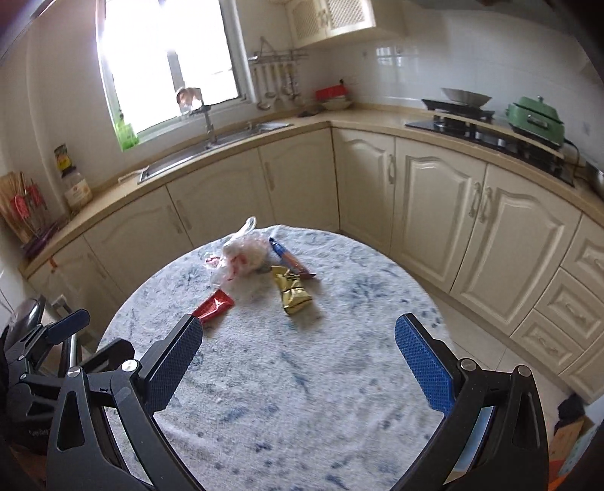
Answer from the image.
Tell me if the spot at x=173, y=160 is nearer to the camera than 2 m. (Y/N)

Y.

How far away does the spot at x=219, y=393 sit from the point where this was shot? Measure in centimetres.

Approximately 23.2 cm.

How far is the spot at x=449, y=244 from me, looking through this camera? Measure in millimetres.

Approximately 856 mm.

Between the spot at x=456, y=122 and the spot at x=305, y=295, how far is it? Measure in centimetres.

Approximately 102.8 cm.

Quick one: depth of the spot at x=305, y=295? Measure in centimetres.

Approximately 31.0 cm.

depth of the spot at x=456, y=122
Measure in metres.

Approximately 0.741 m.

